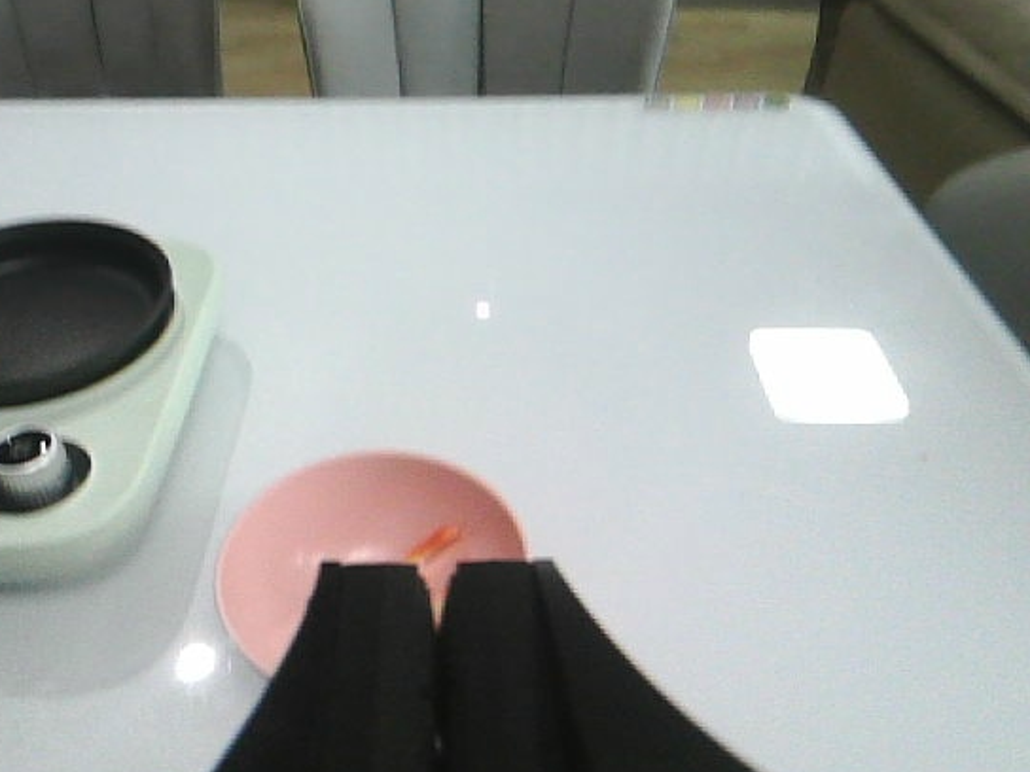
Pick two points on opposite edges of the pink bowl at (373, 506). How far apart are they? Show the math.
Physical size ≈ 13.3 cm
Opposite edges: (217, 595), (497, 497)
Size in pixels = √((497 − 217)² + (595 − 497)²) = 297 px
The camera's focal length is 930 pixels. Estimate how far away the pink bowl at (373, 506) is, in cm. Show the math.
Depth = focal length × physical size ÷ size in pixels = 930 × 13.3 ÷ 297 = 41.6 cm
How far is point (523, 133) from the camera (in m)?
0.837
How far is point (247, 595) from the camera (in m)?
0.406
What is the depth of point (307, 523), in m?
0.443
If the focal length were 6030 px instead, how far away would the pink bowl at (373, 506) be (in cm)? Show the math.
Depth = focal length × physical size ÷ size in pixels = 6030 × 13.3 ÷ 297 = 270.0 cm
